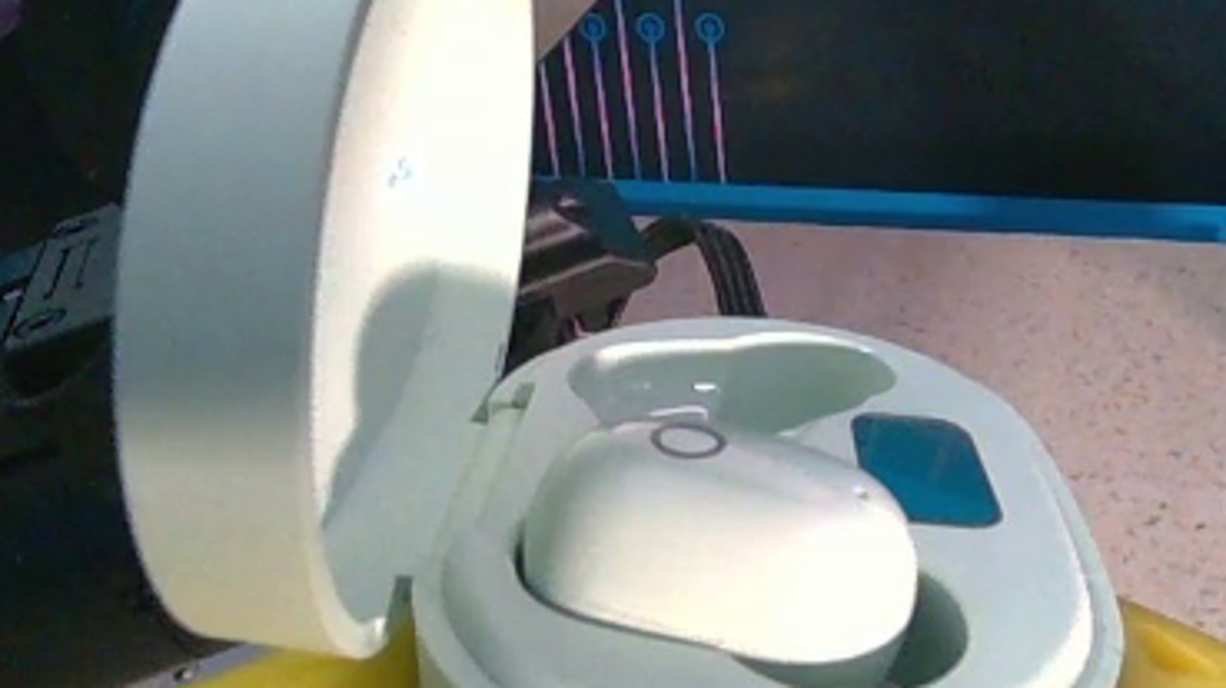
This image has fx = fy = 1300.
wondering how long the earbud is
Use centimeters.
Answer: 2.1cm
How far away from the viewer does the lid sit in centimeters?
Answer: 5.2cm
